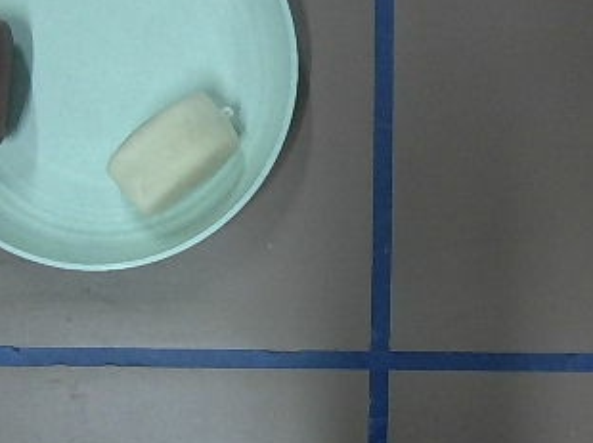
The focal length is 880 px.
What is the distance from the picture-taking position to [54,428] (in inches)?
18.13

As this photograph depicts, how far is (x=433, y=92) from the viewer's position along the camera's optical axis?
0.458m

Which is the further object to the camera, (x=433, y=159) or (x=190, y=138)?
(x=433, y=159)

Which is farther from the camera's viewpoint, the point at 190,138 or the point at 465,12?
the point at 465,12

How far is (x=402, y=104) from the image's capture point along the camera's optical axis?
1.505 ft

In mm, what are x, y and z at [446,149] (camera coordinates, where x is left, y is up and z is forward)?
(-77, 37, 459)

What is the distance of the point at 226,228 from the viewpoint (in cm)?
45.9

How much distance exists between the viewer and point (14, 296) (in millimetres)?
460

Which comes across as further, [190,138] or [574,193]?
[574,193]

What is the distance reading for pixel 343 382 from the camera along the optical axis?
46.0cm

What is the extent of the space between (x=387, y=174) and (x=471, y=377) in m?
0.115

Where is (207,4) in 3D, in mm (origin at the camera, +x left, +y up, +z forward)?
(45, 111, 455)

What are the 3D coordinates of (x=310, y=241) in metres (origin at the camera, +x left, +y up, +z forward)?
(-0.007, -0.011, 0.459)

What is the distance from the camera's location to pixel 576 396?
461 millimetres

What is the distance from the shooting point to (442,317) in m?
0.460

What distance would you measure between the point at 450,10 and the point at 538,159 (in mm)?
89

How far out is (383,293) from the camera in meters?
0.460

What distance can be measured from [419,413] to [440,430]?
0.56 inches

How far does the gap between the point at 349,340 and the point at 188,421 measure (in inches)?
3.72

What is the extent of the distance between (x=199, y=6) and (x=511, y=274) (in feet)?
0.693

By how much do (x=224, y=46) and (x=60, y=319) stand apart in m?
0.166
